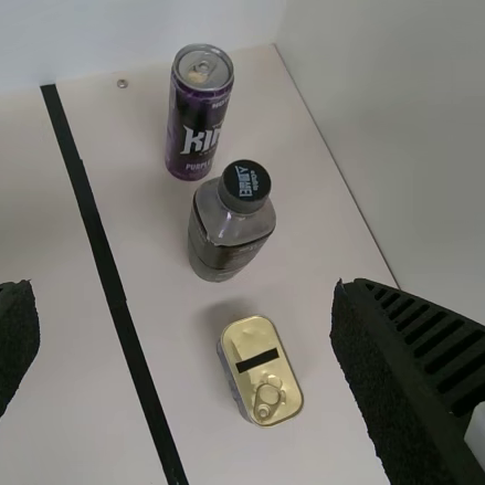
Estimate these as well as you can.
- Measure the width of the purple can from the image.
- 53 mm.
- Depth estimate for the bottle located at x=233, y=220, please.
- 354 mm.
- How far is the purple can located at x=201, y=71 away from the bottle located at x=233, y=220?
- 142 mm.
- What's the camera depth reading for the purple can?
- 384 mm.
